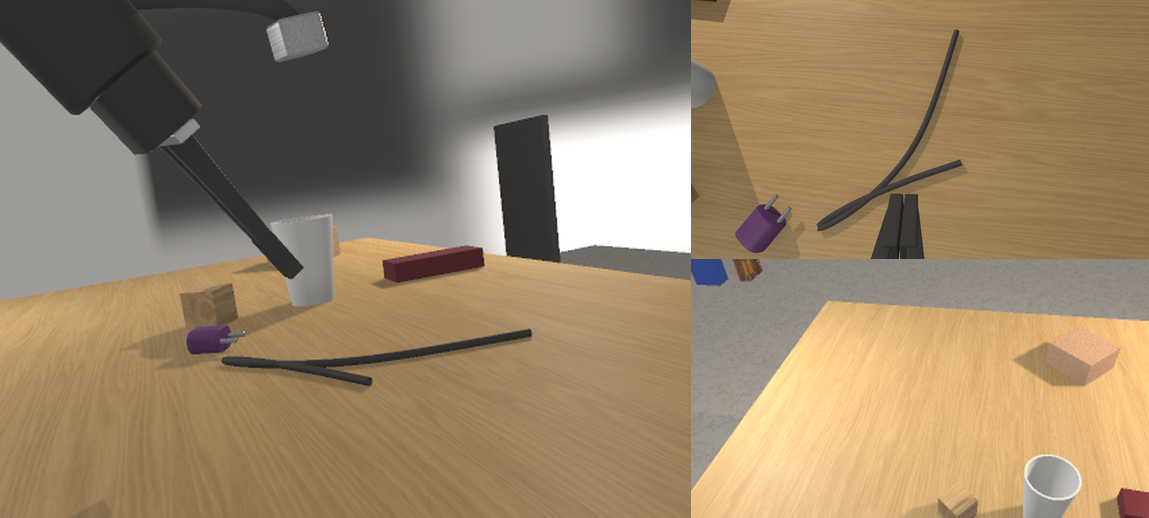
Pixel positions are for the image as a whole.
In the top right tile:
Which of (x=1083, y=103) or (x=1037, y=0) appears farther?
(x=1037, y=0)

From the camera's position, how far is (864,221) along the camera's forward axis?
0.702ft

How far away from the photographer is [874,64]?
24.3 cm

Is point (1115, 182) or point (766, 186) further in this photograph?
point (766, 186)

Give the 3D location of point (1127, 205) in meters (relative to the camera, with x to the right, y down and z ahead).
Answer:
(0.190, 0.069, 0.197)

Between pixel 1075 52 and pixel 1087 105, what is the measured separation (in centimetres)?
5.8

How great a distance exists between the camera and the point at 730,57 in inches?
10.27

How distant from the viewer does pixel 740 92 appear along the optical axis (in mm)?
251

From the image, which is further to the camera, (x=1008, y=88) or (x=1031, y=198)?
(x=1008, y=88)

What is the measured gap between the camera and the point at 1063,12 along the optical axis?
23.5cm

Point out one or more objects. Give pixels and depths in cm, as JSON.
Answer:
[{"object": "plug", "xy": [762, 227], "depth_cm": 19.9}]

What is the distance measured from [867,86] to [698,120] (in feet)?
0.66

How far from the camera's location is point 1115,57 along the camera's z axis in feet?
0.73

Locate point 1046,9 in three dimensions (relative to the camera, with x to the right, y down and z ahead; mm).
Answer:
(140, -133, 238)

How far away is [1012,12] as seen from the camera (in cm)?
24.0

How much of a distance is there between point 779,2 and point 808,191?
23.5 centimetres

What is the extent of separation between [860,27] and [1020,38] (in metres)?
0.18

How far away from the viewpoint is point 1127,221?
0.20 m
